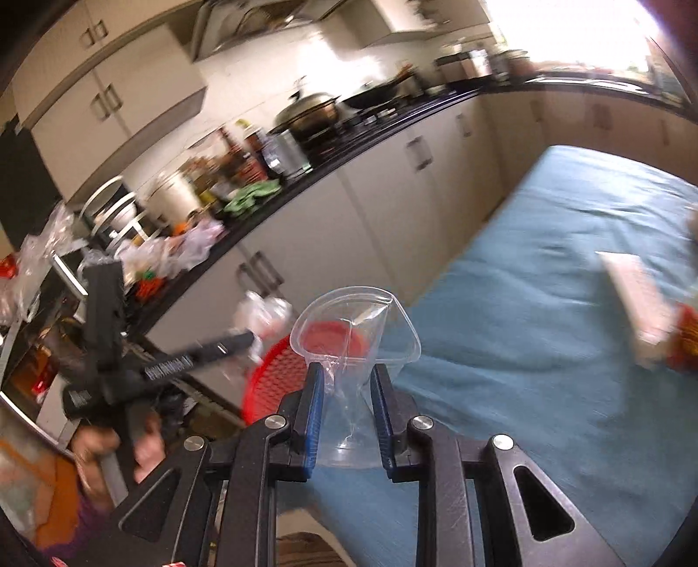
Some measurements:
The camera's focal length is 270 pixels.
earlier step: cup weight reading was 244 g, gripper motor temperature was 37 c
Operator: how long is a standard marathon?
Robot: about 42.2 km
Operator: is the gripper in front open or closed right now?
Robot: partly open, gripping something
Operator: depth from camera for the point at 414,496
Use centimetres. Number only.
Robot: 13.7
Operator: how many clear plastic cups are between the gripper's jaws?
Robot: there's one clear plastic cup between the jaws.
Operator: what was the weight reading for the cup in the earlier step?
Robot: the cup weight reading was 244 g.
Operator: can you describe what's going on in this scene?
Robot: a gripper is holding a clear plastic container in a kitchen, next to a table with a blue cover. behind it, a dark counter with pale cabinets is crowded with pots, bottles and plastic bags. another black gripper device is being held by a hand on the left.
